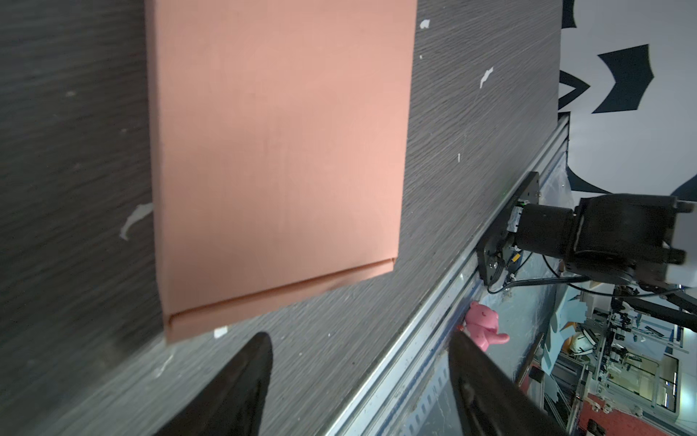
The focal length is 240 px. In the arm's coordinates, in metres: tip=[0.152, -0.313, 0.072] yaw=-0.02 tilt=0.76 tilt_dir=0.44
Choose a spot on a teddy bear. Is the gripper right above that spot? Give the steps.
Teddy bear: at (480, 327)
Going straight down, the gripper lands at: (284, 288)
Gap right in the image ≈ 0.211 m
Gap up in the image ≈ -0.100 m
Image right, in the arm's axes = (cos(yaw), sin(yaw)) = (cos(-0.02), sin(-0.02)) = (1.000, -0.020)
Image up, in the arm's axes = (-sin(yaw), cos(yaw)) = (0.020, 1.000)
Move = gap right × image right + gap up × image up = 0.211 × (1.000, -0.020) + (-0.100) × (0.020, 1.000) = (0.209, -0.104) m
New position = tip + move = (0.152, -0.313) + (0.209, -0.104) = (0.361, -0.417) m
Distance to move = √(0.209² + (-0.104)²) = 0.233 m
Lined up (within 0.02 m)? 0.233 ≥ 0.02, so no
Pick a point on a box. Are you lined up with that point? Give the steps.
Box: at (279, 82)
Going straight down, the gripper lands at: (284, 288)
Gap right in the image ≈ -0.018 m
Gap up in the image ≈ 0.092 m
Image right, in the arm's axes = (cos(yaw), sin(yaw)) = (cos(-0.02), sin(-0.02)) = (1.000, -0.020)
Image up, in the arm's axes = (-sin(yaw), cos(yaw)) = (0.020, 1.000)
Move = gap right × image right + gap up × image up = -0.018 × (1.000, -0.020) + 0.092 × (0.020, 1.000) = (-0.016, 0.092) m
New position = tip + move = (0.152, -0.313) + (-0.016, 0.092) = (0.136, -0.221) m
Distance to move = √((-0.016)² + 0.092²) = 0.093 m
Lined up (within 0.02 m)? 0.093 ≥ 0.02, so no
